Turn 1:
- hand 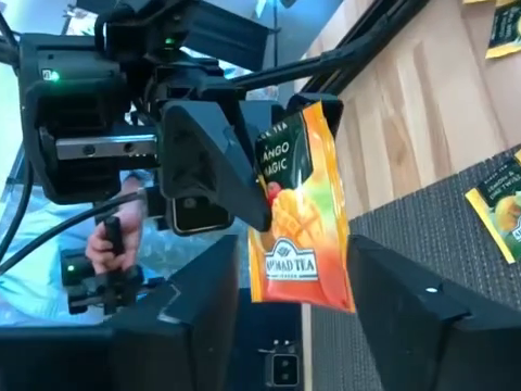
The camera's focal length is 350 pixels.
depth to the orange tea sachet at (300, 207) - 5.6 in.
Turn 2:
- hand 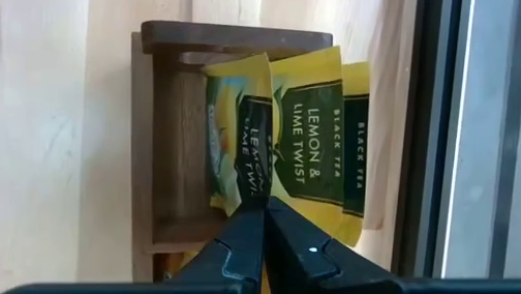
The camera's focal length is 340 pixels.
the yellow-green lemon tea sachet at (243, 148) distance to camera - 4.5 in.
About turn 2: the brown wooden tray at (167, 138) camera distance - 6.7 in.
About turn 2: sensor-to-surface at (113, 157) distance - 6.5 in.
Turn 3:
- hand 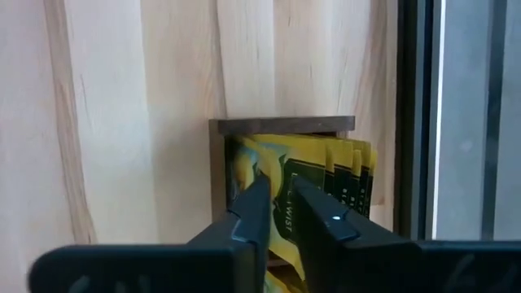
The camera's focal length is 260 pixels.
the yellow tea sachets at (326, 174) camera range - 4.2 in.
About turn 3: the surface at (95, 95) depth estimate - 6.7 in.
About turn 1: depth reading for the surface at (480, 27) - 14.2 in.
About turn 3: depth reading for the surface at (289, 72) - 7.4 in.
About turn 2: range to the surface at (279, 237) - 3.2 in.
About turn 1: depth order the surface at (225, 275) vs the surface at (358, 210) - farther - The surface at (358, 210).
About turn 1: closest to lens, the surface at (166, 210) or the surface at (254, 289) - The surface at (254, 289).
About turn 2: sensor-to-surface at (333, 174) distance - 4.7 in.
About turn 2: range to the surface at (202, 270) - 2.4 in.
